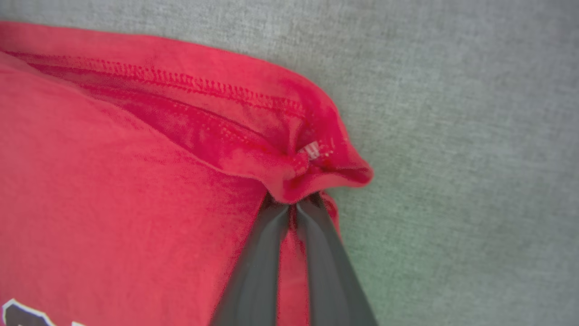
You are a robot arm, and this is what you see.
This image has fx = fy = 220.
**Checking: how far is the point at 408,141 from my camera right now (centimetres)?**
Approx. 7.3 centimetres.

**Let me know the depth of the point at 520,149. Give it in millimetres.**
Approx. 74 millimetres.

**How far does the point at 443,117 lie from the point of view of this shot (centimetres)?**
Approx. 7.1 centimetres.

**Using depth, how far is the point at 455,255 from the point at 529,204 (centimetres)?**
Approx. 3.4 centimetres.

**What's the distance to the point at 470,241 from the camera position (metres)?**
Approx. 0.084 metres.

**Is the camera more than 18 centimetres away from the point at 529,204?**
No.

